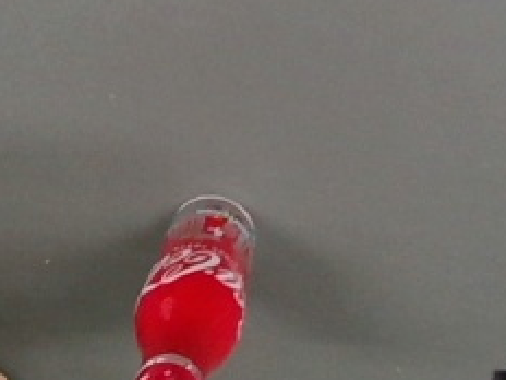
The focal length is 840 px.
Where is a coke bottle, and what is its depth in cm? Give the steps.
Pixel: (193, 300)
Opposite edges: (135, 311), (241, 326)
Size in pixels = √((241 − 135)² + (326 − 311)²) = 107 px
Physical size ≈ 5.0 cm
Depth = focal length × physical size / size in pixels = 840 × 5.0 / 107 = 39.3 cm
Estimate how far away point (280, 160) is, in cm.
49.5
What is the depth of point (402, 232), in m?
0.506
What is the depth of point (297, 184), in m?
0.499
